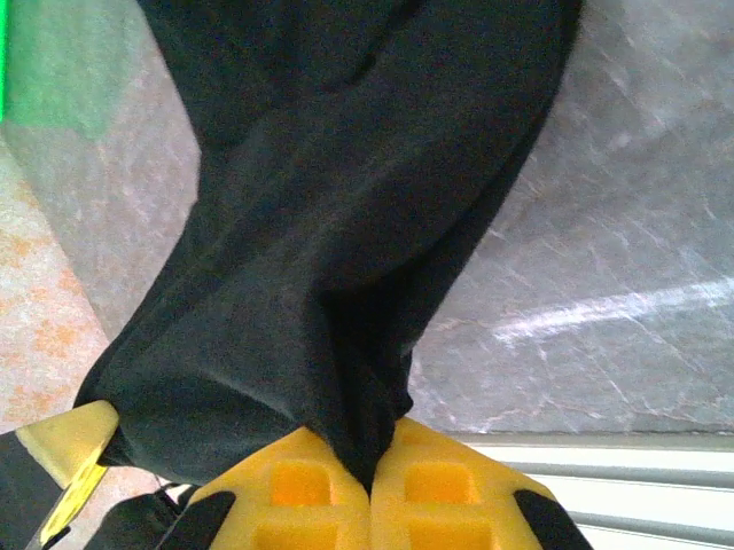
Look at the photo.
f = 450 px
[request] Which is farther out, the basket seen at (52,62) or the spot at pixel (499,267)?
[reply] the basket seen at (52,62)
[request] Find out if the spot at pixel (37,291) is farther than 30 cm from the camera
Write 1 for yes and 0 for no.
[reply] 1
[request] Compute the depth of the spot at pixel (661,391) in camera coordinates. No need to be exact.
[reply] 19 cm
